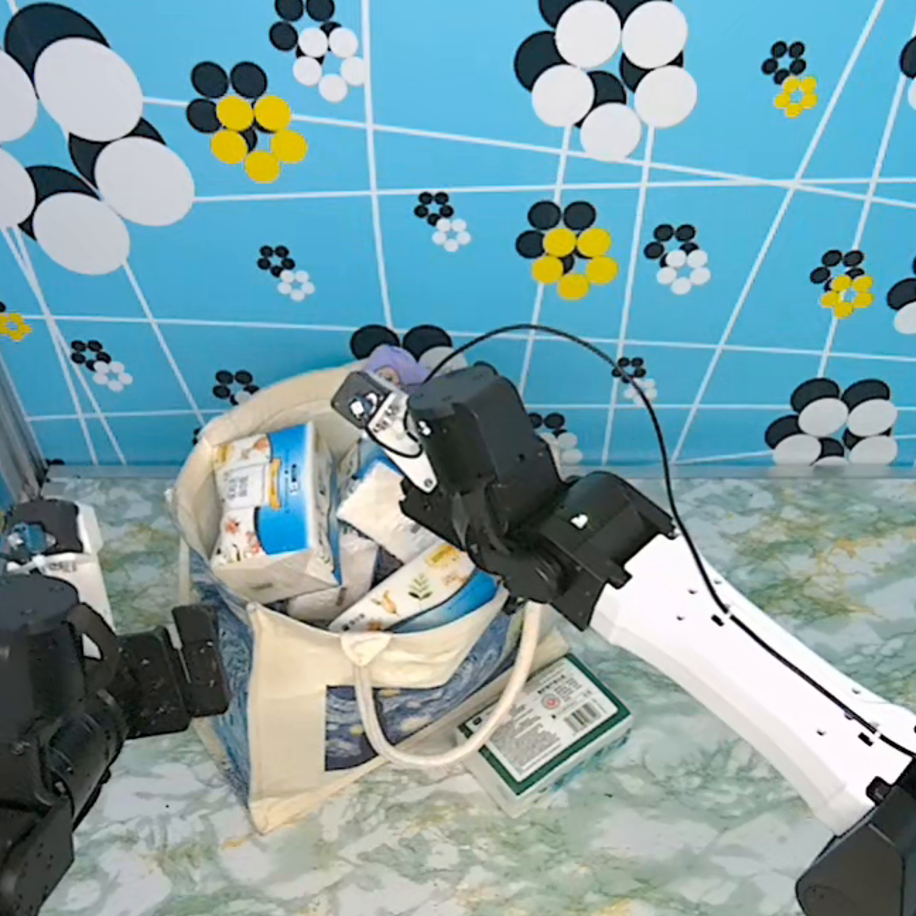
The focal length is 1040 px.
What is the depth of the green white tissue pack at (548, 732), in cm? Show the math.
Physical size ≈ 14.4 cm
Edges: (495, 785), (602, 678)
Size in pixels = sqrt((602 - 495)^2 + (785 - 678)^2) = 151 px
Depth = focal length * physical size / size in pixels = 1040 * 14.4 / 151 = 99.2 cm
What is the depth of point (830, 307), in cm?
110.5
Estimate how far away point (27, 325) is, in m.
1.107
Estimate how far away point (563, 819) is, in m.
0.953
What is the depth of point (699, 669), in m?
0.570
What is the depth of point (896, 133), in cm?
95.6
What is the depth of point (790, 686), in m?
0.548
